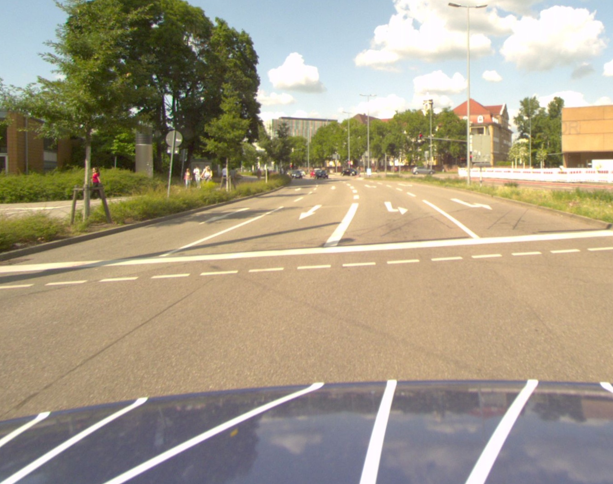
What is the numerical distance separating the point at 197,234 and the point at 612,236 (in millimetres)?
10210

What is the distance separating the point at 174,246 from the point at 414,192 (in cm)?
1714

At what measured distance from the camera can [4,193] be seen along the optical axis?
71.4 ft

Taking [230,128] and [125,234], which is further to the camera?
[230,128]

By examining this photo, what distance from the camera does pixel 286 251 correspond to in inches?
348

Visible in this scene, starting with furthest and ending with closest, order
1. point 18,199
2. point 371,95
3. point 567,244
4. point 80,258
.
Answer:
point 371,95 > point 18,199 > point 80,258 > point 567,244

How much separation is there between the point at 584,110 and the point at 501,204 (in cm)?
3247

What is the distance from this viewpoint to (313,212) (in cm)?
1609

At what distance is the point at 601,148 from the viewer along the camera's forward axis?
3646cm

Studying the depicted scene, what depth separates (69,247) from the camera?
35.7 feet

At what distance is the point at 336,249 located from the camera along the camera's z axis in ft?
28.5

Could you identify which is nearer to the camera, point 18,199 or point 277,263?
point 277,263

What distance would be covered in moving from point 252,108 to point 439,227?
122 feet

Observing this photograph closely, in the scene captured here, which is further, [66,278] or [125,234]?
[125,234]

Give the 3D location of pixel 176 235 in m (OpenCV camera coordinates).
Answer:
(-3.31, -0.28, 12.34)

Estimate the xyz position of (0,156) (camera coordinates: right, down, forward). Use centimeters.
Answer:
(-1742, -530, 2824)

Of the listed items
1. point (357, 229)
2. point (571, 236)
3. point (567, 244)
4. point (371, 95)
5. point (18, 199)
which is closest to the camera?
point (567, 244)

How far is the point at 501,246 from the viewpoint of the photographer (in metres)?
7.86

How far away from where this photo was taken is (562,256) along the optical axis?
260 inches

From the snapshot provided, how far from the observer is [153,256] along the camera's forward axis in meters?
9.53

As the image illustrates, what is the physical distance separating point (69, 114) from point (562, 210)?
1353 cm

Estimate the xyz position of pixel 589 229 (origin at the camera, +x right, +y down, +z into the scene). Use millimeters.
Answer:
(6718, -206, 8850)

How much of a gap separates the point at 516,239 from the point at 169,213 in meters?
12.0
